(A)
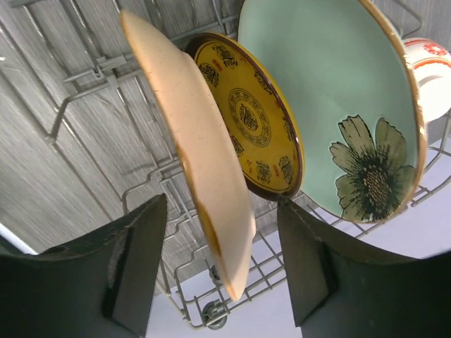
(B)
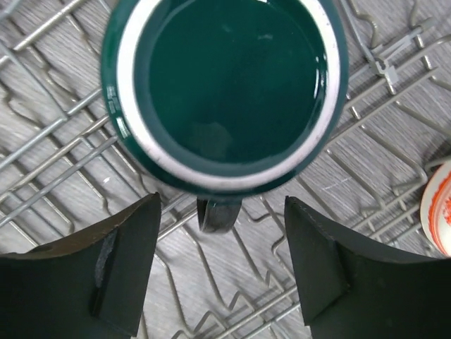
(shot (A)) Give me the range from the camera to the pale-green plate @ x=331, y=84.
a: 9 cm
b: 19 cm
b
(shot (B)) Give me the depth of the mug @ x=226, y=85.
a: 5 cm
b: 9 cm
b
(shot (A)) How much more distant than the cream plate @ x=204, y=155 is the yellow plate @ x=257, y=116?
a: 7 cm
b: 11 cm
b
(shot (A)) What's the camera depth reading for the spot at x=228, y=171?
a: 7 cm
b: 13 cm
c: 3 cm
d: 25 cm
b
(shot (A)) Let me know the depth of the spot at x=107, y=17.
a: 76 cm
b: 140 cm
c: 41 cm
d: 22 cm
d
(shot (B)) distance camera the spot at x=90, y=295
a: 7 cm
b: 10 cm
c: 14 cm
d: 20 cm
a
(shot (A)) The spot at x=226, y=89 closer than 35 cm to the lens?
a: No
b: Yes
b
